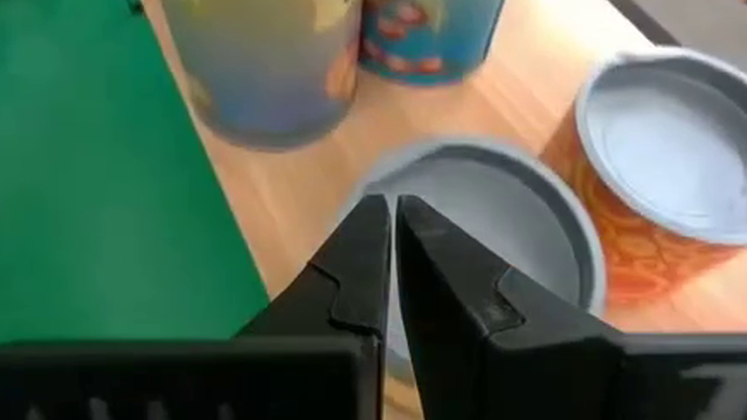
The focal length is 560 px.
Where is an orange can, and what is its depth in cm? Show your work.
Position in the image: (696, 168)
Opposite edges: (623, 55), (725, 259)
Apparent span = √((725 − 623)² + (259 − 55)²) = 228 px
Actual span ≈ 6.3 cm
Depth = focal length × actual span / apparent span = 560 × 6.3 / 228 = 15.5 cm
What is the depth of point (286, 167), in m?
0.206
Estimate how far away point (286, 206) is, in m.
0.198
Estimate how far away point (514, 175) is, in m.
0.132
